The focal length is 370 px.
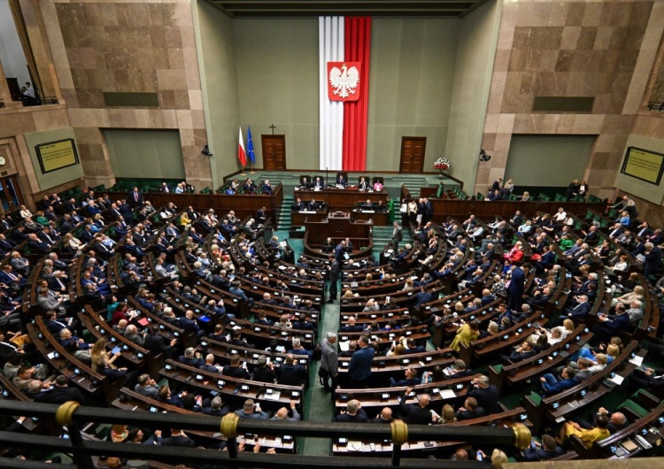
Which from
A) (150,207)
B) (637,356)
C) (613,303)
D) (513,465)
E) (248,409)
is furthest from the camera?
(150,207)

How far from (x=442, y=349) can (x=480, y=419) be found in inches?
77.8

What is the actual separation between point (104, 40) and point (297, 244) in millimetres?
12635

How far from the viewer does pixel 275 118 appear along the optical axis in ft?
67.2

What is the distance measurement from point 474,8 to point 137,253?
17316 millimetres

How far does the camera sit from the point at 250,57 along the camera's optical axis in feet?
64.2

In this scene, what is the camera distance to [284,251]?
1225 cm

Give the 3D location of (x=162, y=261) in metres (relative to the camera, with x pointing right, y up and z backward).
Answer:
(-4.62, -0.74, -10.12)

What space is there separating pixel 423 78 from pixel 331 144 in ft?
19.3

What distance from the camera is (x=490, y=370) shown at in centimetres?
633

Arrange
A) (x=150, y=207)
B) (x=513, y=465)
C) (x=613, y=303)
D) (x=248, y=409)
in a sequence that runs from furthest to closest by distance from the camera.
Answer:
(x=150, y=207), (x=613, y=303), (x=248, y=409), (x=513, y=465)

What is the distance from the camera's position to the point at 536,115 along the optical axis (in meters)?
16.2

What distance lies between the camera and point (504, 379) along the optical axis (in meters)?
6.17

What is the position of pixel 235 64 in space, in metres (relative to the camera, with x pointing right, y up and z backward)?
(-5.10, 9.05, -19.69)

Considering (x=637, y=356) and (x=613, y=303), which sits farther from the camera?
(x=613, y=303)

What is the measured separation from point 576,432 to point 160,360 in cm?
670

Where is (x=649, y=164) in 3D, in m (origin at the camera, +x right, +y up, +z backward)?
(12.63, 2.80, -14.76)

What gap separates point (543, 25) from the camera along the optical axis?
15.0 meters

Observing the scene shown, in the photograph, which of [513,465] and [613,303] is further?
[613,303]

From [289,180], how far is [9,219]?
11.3m

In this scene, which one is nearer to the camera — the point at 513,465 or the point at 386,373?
the point at 513,465

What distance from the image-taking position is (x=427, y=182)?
19359 mm

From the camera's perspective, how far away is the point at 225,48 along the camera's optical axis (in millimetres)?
18234
